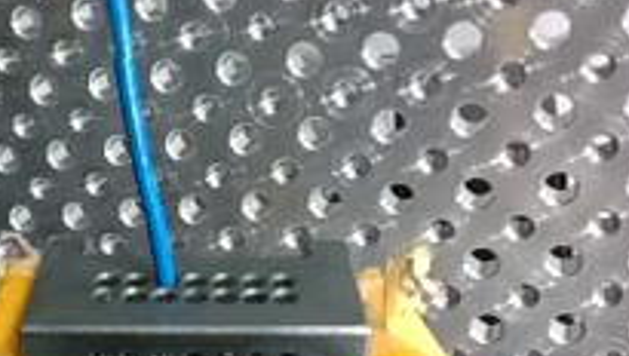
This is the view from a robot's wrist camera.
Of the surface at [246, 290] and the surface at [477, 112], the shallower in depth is the surface at [246, 290].
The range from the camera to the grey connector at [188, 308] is 11.5 centimeters.
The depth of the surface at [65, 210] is 27.7 centimeters.
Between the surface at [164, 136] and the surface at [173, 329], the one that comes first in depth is the surface at [173, 329].
